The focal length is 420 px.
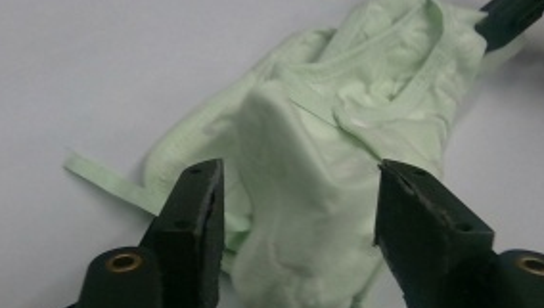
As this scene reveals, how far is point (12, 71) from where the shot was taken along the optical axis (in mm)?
202

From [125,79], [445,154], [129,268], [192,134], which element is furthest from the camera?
[445,154]

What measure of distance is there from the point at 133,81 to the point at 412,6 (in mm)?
162

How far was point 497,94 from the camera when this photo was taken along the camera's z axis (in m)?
0.302

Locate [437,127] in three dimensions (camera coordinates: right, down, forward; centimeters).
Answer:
(8.3, -1.3, 21.1)

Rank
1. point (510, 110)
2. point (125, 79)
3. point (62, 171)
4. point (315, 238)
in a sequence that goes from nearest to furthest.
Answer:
1. point (315, 238)
2. point (62, 171)
3. point (125, 79)
4. point (510, 110)

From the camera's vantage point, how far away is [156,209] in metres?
0.168

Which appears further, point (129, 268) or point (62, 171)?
point (62, 171)

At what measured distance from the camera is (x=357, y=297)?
15.6 cm

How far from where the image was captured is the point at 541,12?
262 mm

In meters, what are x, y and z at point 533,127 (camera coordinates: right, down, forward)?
(0.180, -0.018, 0.288)

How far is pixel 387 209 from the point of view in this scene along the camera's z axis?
0.319ft

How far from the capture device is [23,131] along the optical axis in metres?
0.182

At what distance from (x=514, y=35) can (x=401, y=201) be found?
23.6 cm

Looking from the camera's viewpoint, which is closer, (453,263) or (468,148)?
(453,263)

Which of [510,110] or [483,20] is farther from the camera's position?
[510,110]

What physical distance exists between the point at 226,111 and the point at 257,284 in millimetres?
100

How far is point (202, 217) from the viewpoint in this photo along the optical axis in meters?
0.076

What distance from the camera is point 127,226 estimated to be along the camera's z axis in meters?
0.166

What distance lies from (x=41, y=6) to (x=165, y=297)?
23.2 centimetres

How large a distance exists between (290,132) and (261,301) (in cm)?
5.3

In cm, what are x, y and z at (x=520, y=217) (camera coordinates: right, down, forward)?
(13.6, 3.5, 22.9)

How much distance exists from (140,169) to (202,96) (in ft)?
0.191
